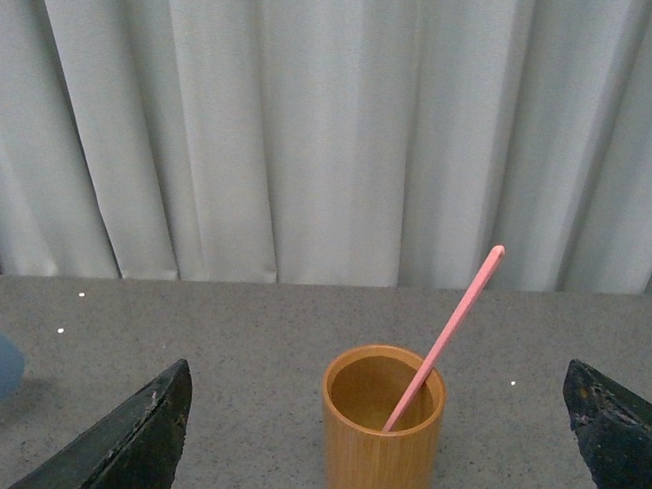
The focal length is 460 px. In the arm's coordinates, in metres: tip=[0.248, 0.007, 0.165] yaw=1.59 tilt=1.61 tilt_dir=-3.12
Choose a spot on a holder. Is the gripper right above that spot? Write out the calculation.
Holder: at (383, 481)
Spot straight below the gripper: below the image
Gap right in the image ≈ 0.019 m
Gap up in the image ≈ 0.117 m
Image right, in the arm's axes = (cos(yaw), sin(yaw)) = (cos(1.59), sin(1.59)) = (-0.019, 1.000)
Image up, in the arm's axes = (-sin(yaw), cos(yaw)) = (-1.000, -0.019)
Move = gap right * image right + gap up * image up = 0.019 * (-0.019, 1.000) + 0.117 * (-1.000, -0.019) = (-0.117, 0.017) m
Goal = tip + move = (0.248, 0.007) + (-0.117, 0.017) = (0.131, 0.024) m
Length of the move = sqrt((-0.117)^2 + 0.017^2) = 0.118 m
Lined up (within 0.02 m)? 0.118 >= 0.02, so no
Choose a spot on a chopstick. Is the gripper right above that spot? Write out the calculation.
Chopstick: at (444, 333)
Spot straight below the gripper: below the image
Gap right in the image ≈ 0.063 m
Gap up in the image ≈ 0.171 m
Image right, in the arm's axes = (cos(yaw), sin(yaw)) = (cos(1.59), sin(1.59)) = (-0.019, 1.000)
Image up, in the arm's axes = (-sin(yaw), cos(yaw)) = (-1.000, -0.019)
Move = gap right * image right + gap up * image up = 0.063 * (-0.019, 1.000) + 0.171 * (-1.000, -0.019) = (-0.172, 0.060) m
Goal = tip + move = (0.248, 0.007) + (-0.172, 0.060) = (0.076, 0.067) m
Length of the move = sqrt((-0.172)^2 + 0.060^2) = 0.182 m
Lined up (within 0.02 m)? 0.182 >= 0.02, so no
